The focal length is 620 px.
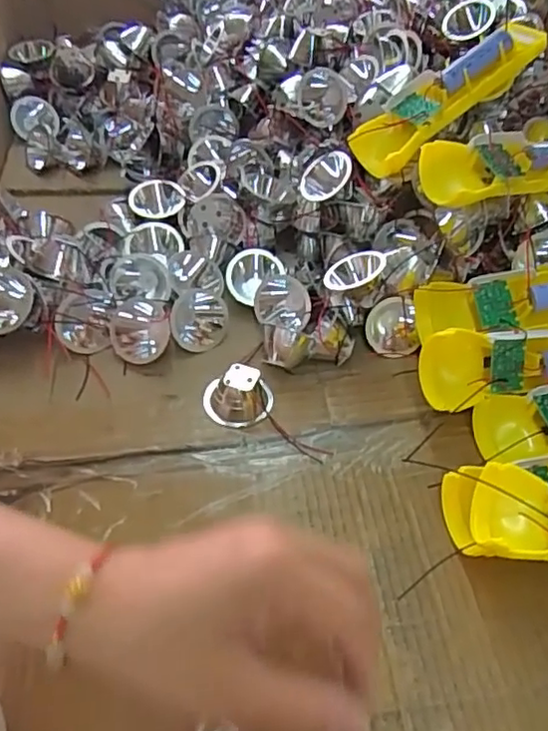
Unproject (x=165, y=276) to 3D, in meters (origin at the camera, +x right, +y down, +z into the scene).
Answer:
(-0.077, -0.065, 0.465)

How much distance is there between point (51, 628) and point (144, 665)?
0.037 meters

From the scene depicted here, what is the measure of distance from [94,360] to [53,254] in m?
0.072

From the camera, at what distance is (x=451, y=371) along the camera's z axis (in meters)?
0.384

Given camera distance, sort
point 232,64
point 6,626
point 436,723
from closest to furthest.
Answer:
point 6,626 < point 436,723 < point 232,64

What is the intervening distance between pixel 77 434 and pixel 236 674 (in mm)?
207

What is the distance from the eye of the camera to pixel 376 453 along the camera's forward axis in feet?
1.281

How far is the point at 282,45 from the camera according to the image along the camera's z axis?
52.3 cm

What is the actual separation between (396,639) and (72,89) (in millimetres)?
544

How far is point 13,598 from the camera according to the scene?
0.239 meters

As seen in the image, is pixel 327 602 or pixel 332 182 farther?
pixel 332 182

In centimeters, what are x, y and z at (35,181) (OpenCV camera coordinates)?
(-20.7, -16.2, 56.9)

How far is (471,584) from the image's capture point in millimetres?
330

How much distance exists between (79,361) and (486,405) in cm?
26.7

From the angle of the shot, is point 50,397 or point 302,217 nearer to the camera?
point 50,397

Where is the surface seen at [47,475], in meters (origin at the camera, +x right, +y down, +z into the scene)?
(-0.131, 0.064, 0.380)

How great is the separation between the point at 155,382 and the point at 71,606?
201mm

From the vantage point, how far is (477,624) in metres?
0.318

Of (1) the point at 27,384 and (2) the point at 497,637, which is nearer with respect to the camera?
(2) the point at 497,637

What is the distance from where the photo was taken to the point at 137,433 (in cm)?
39.3

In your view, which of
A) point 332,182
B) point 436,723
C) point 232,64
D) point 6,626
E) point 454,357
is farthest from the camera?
point 232,64

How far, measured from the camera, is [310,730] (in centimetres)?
22.3

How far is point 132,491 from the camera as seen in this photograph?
380 millimetres
